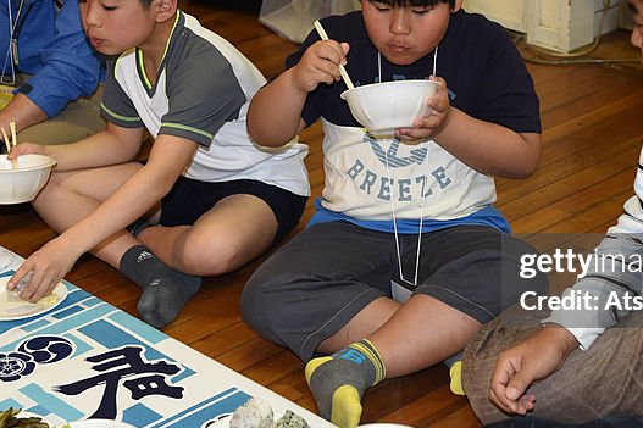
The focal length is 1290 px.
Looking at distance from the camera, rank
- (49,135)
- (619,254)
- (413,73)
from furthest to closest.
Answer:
1. (49,135)
2. (413,73)
3. (619,254)

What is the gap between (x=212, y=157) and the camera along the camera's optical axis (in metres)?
2.54

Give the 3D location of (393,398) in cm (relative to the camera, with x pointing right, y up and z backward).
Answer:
(12, -31, -216)

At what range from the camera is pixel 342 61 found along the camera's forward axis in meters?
2.09

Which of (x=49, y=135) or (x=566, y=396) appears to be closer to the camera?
(x=566, y=396)

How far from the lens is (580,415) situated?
195cm

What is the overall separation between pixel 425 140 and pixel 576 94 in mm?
1364

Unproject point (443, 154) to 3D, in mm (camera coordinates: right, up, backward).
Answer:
(214, 105, -2250)

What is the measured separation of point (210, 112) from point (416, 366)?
2.01ft

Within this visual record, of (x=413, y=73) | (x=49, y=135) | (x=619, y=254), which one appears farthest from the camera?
(x=49, y=135)

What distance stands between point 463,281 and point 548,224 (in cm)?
65

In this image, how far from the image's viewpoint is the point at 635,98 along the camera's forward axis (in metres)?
3.41

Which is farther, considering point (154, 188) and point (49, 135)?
point (49, 135)

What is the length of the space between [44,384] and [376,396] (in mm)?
539

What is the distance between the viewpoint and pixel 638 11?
1610mm

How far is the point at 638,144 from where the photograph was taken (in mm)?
3122

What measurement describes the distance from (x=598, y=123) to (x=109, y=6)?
56.4 inches

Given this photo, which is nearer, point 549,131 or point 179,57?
point 179,57

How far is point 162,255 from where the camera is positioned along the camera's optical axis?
2547mm

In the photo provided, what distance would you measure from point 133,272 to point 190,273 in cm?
11

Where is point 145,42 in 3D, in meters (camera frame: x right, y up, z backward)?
(-0.33, 0.32, -2.42)

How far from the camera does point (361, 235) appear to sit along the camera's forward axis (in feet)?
7.53

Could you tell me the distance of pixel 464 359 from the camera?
6.85ft
